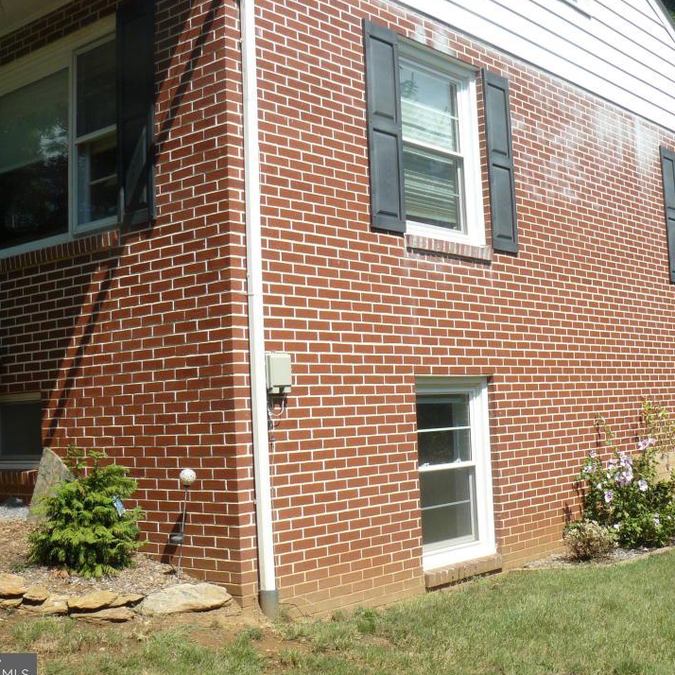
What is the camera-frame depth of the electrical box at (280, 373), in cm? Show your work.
Edges: (278, 352), (279, 395)
Physical span across the line of sight ≈ 25.6 cm
Span in the image = √((279 - 278)² + (395 - 352)²) = 43 px
Focal length ≈ 1010 px
Distance = focal length × physical span / span in the image = 1010 × 25.6 / 43 = 601.3 cm
